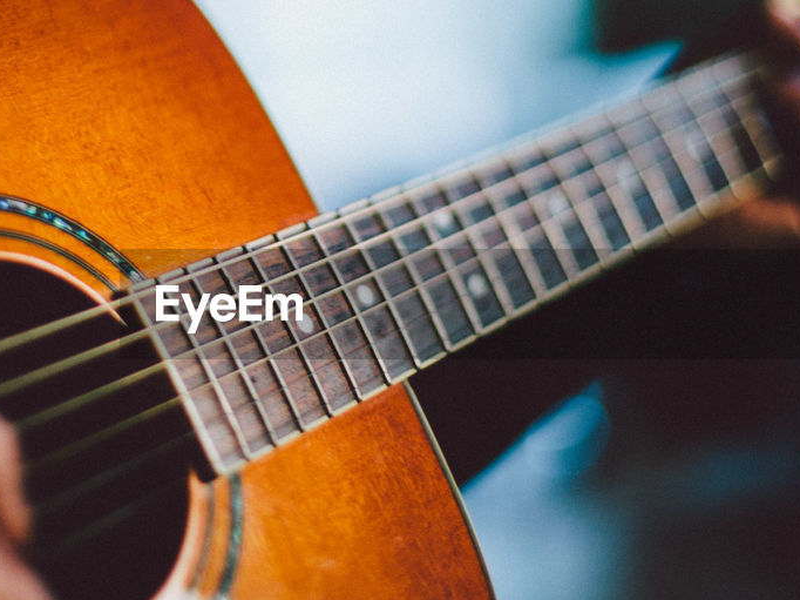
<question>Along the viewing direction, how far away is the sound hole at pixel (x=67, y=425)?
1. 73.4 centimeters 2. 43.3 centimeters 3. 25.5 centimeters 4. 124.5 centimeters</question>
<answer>3.</answer>
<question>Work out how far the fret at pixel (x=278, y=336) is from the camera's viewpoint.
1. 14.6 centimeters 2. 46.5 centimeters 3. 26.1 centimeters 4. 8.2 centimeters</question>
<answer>3.</answer>
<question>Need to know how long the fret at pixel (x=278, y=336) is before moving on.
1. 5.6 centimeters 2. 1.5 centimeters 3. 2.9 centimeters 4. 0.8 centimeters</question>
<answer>1.</answer>
